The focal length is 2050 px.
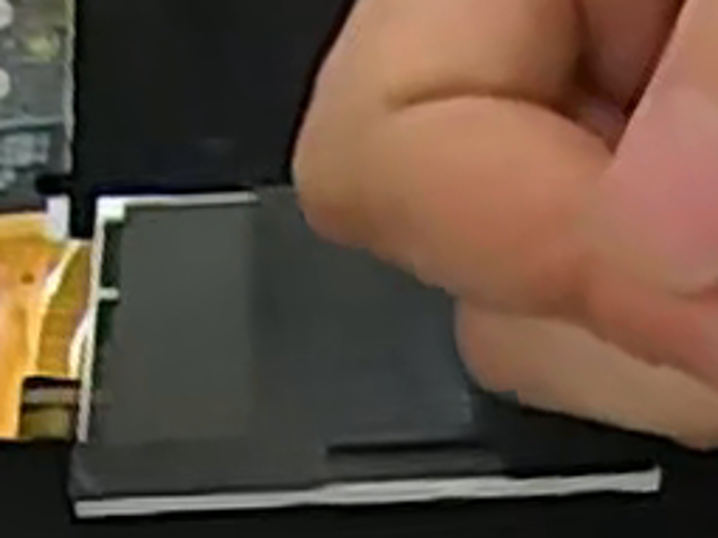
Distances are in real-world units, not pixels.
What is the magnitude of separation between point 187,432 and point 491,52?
6.3cm

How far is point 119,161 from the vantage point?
0.807ft

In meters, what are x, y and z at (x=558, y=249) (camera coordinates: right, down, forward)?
(0.016, -0.002, 0.168)

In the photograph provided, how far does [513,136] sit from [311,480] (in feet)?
0.18

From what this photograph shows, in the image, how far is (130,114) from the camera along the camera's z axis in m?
0.25

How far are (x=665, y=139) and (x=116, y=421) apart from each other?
0.09 meters

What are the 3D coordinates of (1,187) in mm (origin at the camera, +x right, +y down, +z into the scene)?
(-42, -10, 242)

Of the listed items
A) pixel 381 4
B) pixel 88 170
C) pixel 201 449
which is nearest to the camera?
pixel 381 4

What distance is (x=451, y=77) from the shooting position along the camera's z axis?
6.79 inches

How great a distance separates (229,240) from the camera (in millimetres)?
235

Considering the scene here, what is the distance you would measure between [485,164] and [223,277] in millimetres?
66

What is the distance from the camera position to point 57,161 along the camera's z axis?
0.803 feet

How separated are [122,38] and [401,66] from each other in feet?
0.31

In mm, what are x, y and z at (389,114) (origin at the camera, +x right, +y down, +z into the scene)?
(3, -13, 172)

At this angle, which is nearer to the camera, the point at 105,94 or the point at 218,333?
the point at 218,333

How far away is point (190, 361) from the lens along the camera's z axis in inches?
8.80

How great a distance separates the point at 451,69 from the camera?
0.17 meters

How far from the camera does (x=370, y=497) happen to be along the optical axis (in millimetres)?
212

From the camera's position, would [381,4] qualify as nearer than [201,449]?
Yes

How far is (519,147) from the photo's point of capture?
0.17m

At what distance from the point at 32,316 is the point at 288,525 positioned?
39 mm

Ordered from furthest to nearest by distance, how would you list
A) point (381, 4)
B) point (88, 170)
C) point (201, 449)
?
point (88, 170) → point (201, 449) → point (381, 4)

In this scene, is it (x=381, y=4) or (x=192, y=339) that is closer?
(x=381, y=4)
